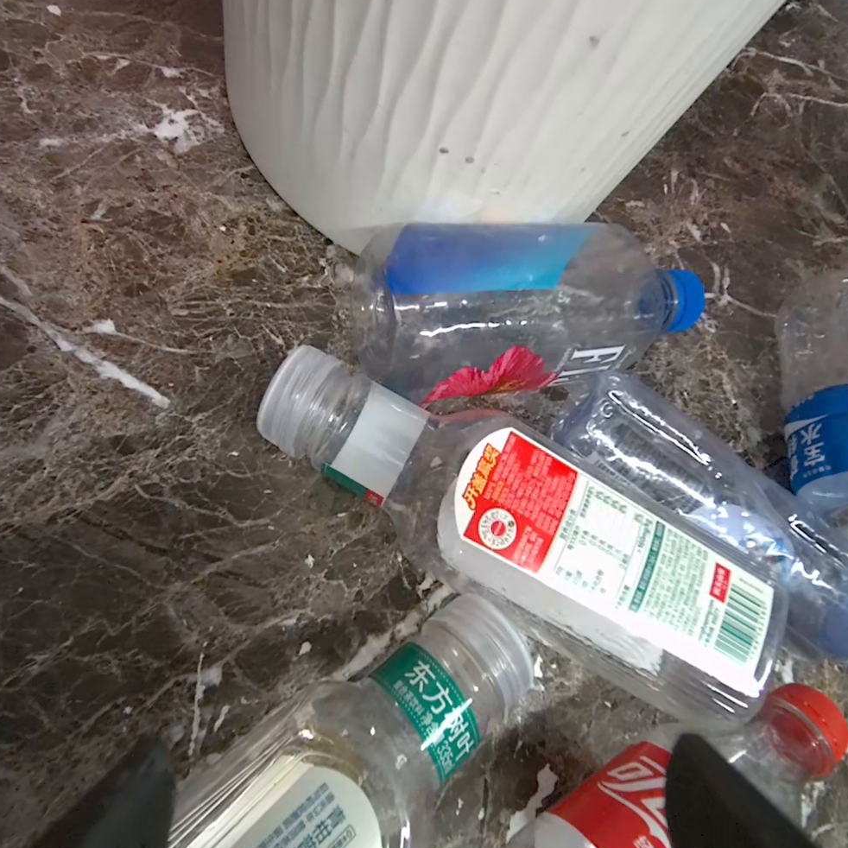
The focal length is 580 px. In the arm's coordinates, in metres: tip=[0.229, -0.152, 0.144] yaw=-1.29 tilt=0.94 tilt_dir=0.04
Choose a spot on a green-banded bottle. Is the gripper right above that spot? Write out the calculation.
Green-banded bottle: at (312, 822)
Going straight down, the gripper lands at: (319, 751)
Gap right in the picture ≈ -0.002 m
Gap up in the picture ≈ -0.016 m
Picture right, in the arm's axes = (cos(yaw), sin(yaw)) = (cos(-1.29), sin(-1.29)) = (0.277, -0.961)
Picture up, in the arm's axes = (-sin(yaw), cos(yaw)) = (0.961, 0.277)
Move = gap right × picture right + gap up × picture up = -0.002 × (0.277, -0.961) + (-0.016) × (0.961, 0.277) = (-0.016, -0.003) m
New position = tip + move = (0.229, -0.152) + (-0.016, -0.003) = (0.213, -0.155) m
Length of the move = √((-0.016)² + (-0.003)²) = 0.016 m
Lined up (within 0.02 m)? 0.016 < 0.02, so yes
